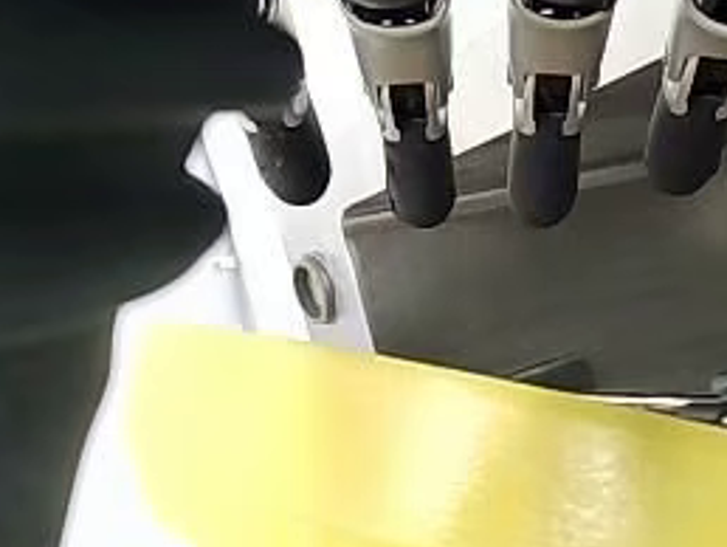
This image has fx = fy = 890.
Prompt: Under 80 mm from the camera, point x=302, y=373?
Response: No.

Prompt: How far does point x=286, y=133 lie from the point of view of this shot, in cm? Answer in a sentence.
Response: From where the picture was taken, point x=286, y=133 is about 15 cm away.

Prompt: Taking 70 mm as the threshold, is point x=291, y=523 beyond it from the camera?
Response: Yes.

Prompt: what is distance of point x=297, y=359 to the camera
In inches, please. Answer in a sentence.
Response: The depth of point x=297, y=359 is 6 in.

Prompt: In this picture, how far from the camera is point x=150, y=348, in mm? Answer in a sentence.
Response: From the lens, point x=150, y=348 is about 162 mm away.

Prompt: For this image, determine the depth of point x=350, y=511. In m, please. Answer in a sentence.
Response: In this image, the depth of point x=350, y=511 is roughly 0.13 m.

